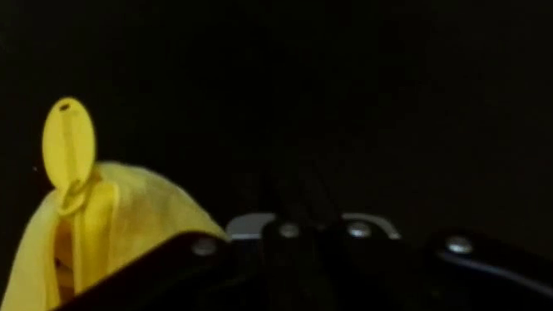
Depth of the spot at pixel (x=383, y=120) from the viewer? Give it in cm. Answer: 20.3 cm
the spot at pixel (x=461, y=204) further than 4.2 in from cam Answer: Yes
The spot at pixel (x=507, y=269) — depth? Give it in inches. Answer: 4.7 in
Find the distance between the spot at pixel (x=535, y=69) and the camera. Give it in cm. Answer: 20.4 cm
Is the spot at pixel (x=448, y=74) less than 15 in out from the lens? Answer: Yes
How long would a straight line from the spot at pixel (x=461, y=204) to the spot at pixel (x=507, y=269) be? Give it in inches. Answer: 3.9 in
